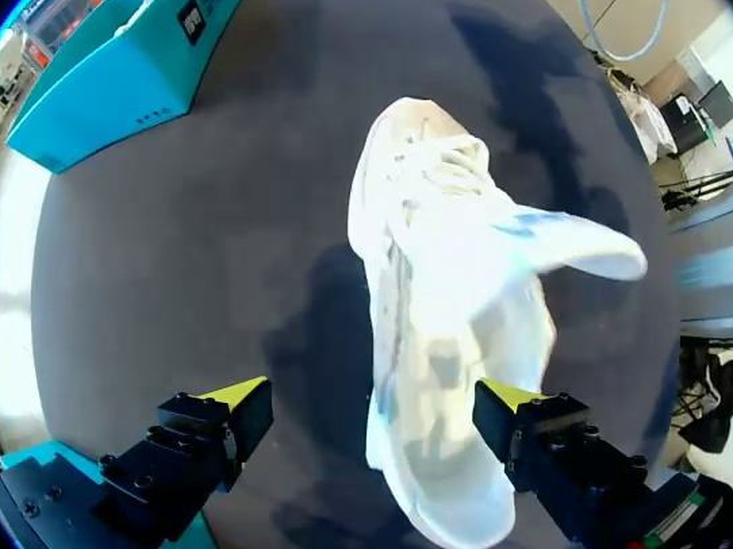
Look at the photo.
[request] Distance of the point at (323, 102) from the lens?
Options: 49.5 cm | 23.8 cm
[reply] 23.8 cm
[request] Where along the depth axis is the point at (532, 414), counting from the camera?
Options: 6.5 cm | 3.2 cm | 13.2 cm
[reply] 6.5 cm
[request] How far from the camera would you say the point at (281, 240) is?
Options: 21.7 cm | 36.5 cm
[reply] 21.7 cm
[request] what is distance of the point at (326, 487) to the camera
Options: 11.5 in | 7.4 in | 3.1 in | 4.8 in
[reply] 7.4 in
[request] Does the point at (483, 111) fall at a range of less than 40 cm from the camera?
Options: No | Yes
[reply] Yes
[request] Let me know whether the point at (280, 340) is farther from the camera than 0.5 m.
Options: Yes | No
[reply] No
